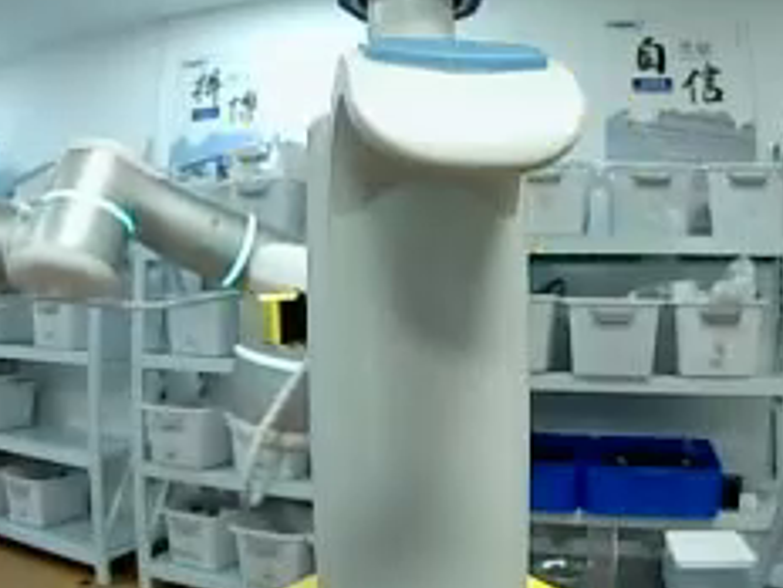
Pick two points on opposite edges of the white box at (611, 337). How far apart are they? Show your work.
True size ≈ 25.1 cm
Endpoints: (572, 337), (656, 337)
Size in pixels = 656 - 572 = 84 px
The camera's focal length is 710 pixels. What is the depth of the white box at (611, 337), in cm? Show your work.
Distance from the camera = focal length × true size / size in pixels = 710 × 25.1 / 84 = 212.2 cm
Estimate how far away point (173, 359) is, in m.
2.544
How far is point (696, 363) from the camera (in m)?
2.008
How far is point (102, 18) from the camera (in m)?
3.177
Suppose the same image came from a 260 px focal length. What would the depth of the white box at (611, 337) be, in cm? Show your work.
Distance from the camera = focal length × true size / size in pixels = 260 × 25.1 / 84 = 77.7 cm
